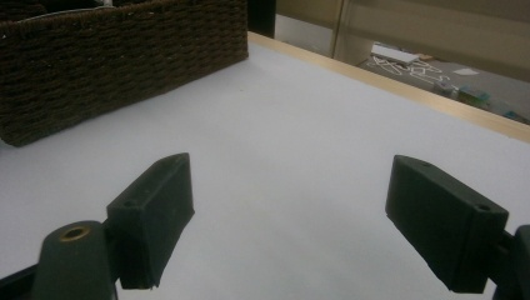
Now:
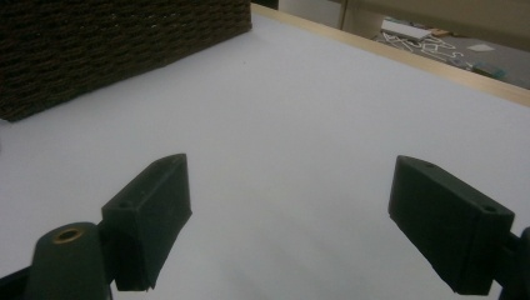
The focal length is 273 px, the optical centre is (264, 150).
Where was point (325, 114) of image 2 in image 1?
[318, 141]
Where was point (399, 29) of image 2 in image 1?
[388, 53]
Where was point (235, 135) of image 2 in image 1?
[233, 161]
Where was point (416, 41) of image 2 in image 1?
[405, 65]
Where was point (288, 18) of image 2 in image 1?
[283, 46]
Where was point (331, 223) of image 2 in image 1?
[325, 246]
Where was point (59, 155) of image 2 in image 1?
[63, 180]
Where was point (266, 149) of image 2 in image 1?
[263, 175]
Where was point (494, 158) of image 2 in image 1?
[475, 183]
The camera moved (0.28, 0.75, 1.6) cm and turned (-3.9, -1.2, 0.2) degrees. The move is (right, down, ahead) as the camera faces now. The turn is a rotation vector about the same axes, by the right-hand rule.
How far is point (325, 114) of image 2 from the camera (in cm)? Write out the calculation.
Same point in image 1: (318, 141)
Lens distortion: small
Corrected for the turn = (318, 141) rotated by (3.9, 1.2, -0.2) degrees = (324, 122)
Disparity in y = 122 - 114 = 8 px, too small to triangulate
Depth ≈ 30.8 cm
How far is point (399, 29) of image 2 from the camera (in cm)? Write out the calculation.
Same point in image 1: (388, 53)
Lens distortion: small
Corrected for the turn = (388, 53) rotated by (3.9, 1.2, -0.2) degrees = (398, 30)
Disparity in x = 398 - 399 = -1 px, too small to triangulate
Depth ≈ 209.6 cm
